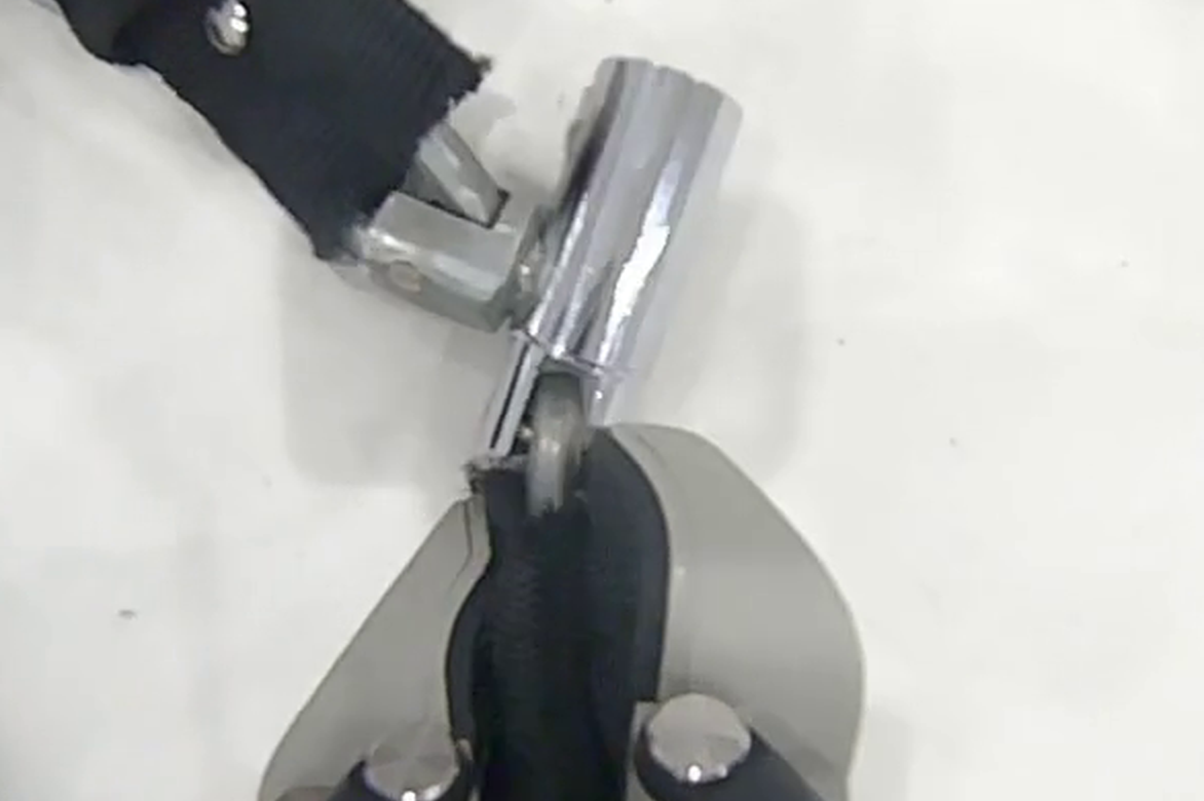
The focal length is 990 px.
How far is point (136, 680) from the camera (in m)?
0.14
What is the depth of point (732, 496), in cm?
10.0
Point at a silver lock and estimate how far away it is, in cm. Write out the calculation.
Location: (578, 272)
Endpoints: (424, 139), (662, 315)
Apparent size = √((662 − 424)² + (315 − 139)²) = 296 px
Physical size ≈ 3.3 cm
Depth = focal length × physical size ÷ apparent size = 990 × 3.3 ÷ 296 = 11.0 cm
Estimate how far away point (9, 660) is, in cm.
13.9
